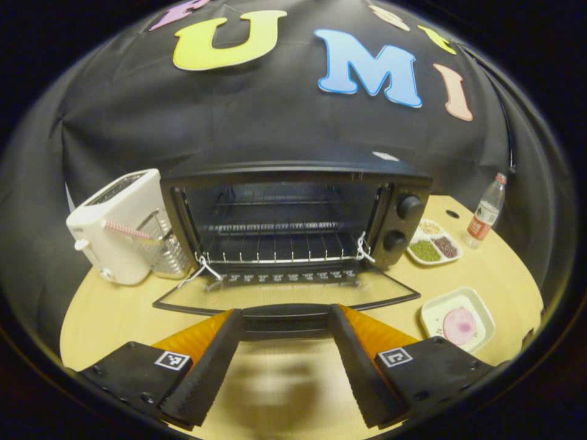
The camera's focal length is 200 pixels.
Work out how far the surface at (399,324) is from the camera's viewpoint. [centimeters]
The depth is 22.0 centimeters.
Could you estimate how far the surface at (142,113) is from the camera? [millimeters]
Looks like 345 millimeters.
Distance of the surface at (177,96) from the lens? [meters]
The depth is 0.347 meters.
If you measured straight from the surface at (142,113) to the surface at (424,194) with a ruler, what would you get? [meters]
Estimated: 0.676 meters.
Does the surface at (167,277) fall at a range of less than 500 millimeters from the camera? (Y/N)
Y
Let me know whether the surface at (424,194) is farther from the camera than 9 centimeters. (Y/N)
Y
